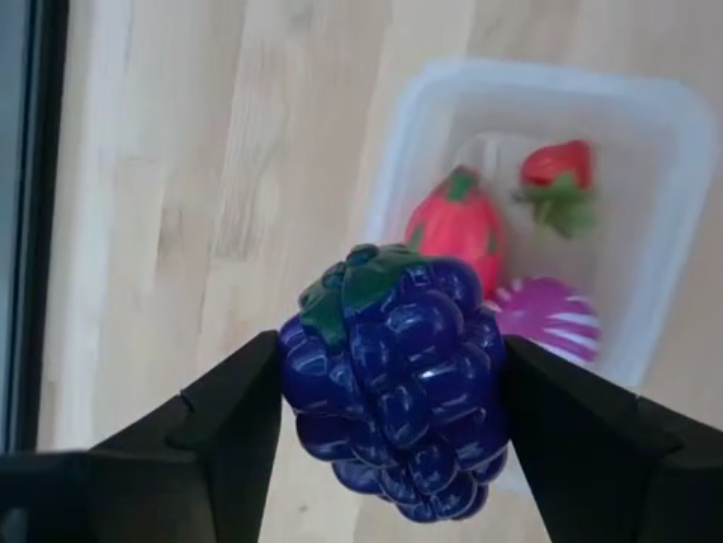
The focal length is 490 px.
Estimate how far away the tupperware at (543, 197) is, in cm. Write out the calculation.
Actual size ≈ 14.4 cm
Endpoints: (387, 143), (689, 248)
Size in the image = √((689 − 387)² + (248 − 143)²) = 320 px
Depth = focal length × actual size / size in the image = 490 × 14.4 / 320 = 22.1 cm
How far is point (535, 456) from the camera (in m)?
0.089
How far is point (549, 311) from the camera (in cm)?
20.5
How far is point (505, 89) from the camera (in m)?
0.208
